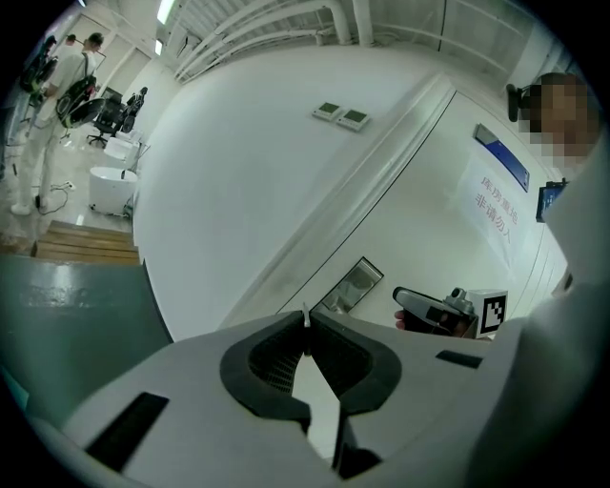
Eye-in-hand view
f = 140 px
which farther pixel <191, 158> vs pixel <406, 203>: pixel <191, 158>
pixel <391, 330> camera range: 6.4 centimeters
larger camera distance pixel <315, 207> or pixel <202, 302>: pixel <202, 302>
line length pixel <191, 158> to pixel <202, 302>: 87.3 centimeters
